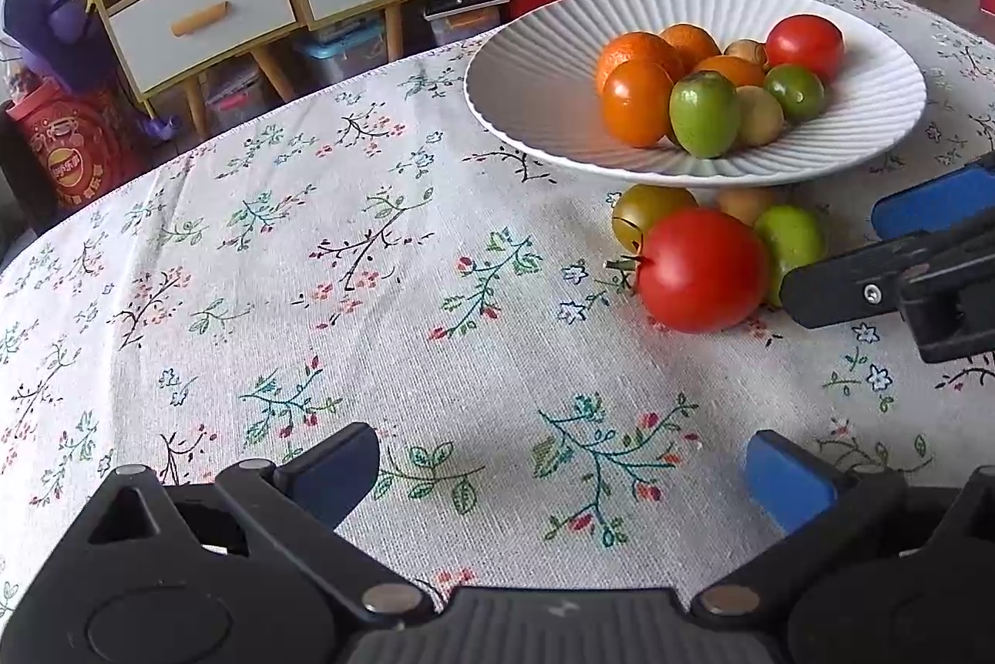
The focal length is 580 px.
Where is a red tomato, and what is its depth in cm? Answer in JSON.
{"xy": [700, 270], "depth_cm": 16.5}
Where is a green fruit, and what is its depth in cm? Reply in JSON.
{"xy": [793, 243], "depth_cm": 17.2}
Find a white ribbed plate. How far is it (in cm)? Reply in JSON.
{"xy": [550, 104], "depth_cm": 25.1}
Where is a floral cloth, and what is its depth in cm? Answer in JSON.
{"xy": [273, 312], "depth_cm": 21.0}
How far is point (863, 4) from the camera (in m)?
0.371
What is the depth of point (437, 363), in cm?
18.3
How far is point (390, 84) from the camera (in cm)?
33.0
